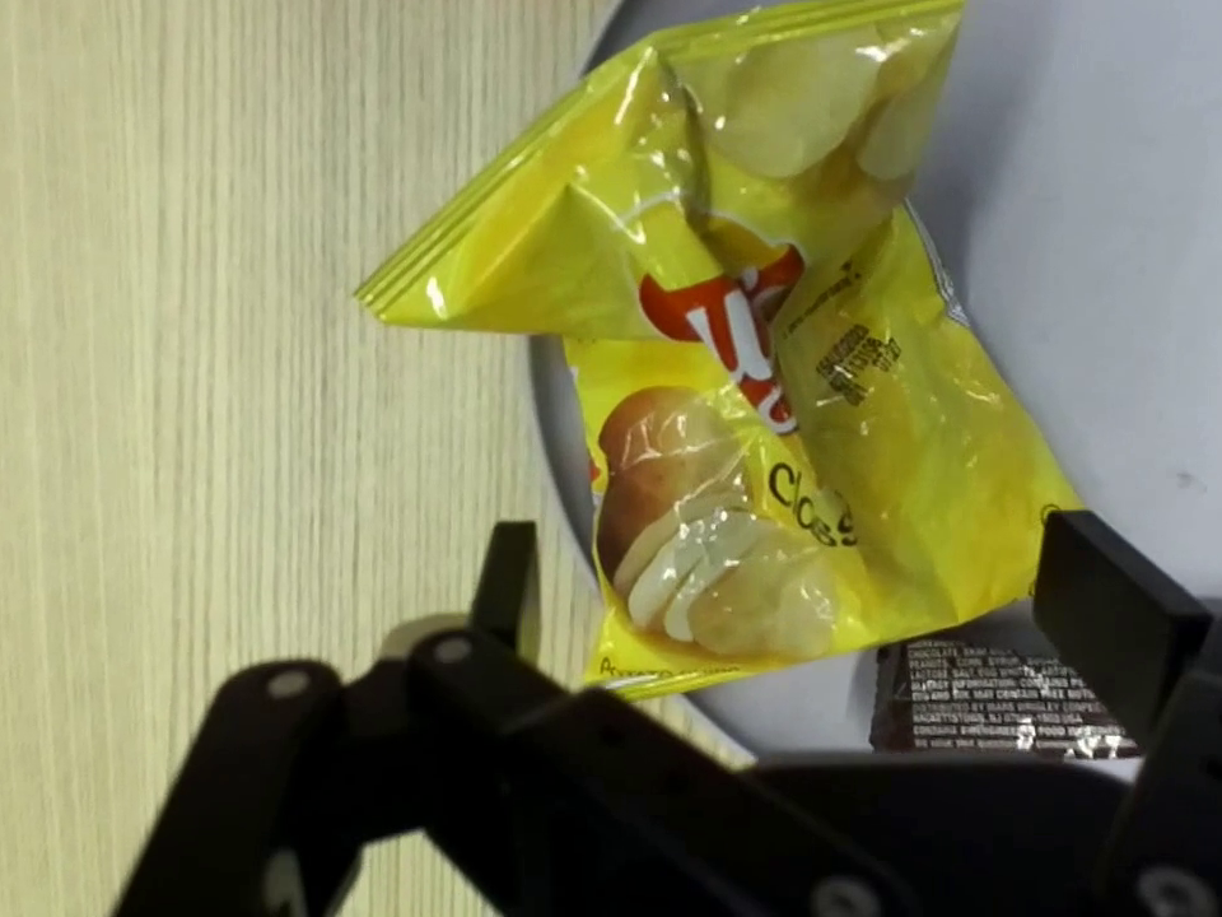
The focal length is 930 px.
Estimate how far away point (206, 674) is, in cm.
29.7
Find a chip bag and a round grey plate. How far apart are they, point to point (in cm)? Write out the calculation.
Chip bag: at (688, 233), depth ≈ 16.9 cm
Round grey plate: at (1169, 195), depth ≈ 21.7 cm
Offset across the image ≈ 11.8 cm
Depth offset = 21.7 - 16.9 = 4.8 cm
Total distance = √(offset across the image² + depth offset²) = √(11.8² + 4.8²) = 12.7 cm
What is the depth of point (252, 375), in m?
0.278
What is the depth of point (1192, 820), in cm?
8.0
